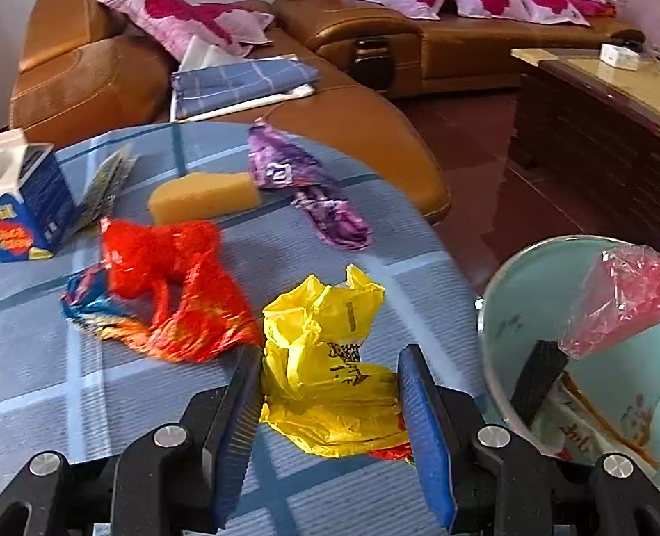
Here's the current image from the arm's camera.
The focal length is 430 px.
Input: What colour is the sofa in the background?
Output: The sofa is brown.
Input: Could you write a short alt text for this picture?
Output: A two-fingered gripper holds a crumpled wrapper over a cloth-covered table in a living room.
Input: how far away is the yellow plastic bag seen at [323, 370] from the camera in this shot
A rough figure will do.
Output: Depth: 11 centimeters.
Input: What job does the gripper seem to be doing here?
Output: Clearing rubbish off the table
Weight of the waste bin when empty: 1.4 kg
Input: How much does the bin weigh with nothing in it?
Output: The empty bin weighs 1.4 kg.
